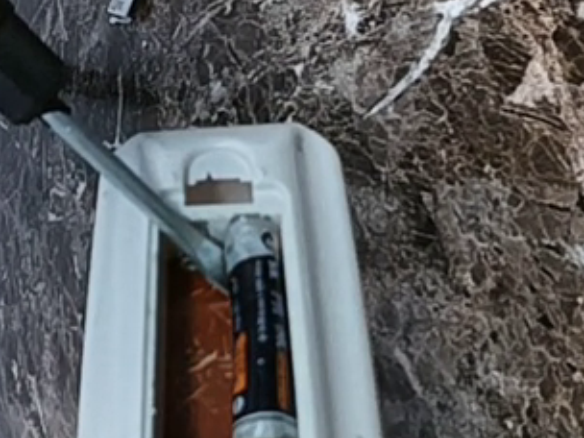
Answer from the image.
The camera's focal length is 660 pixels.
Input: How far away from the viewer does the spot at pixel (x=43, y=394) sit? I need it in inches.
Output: 16.2 inches
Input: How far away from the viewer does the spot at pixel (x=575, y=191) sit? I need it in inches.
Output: 6.8 inches
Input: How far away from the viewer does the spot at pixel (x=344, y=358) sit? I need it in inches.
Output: 4.0 inches
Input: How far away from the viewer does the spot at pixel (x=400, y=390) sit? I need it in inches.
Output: 8.2 inches
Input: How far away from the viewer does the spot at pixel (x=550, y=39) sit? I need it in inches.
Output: 7.0 inches
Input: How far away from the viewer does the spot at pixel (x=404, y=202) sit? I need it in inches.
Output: 8.4 inches
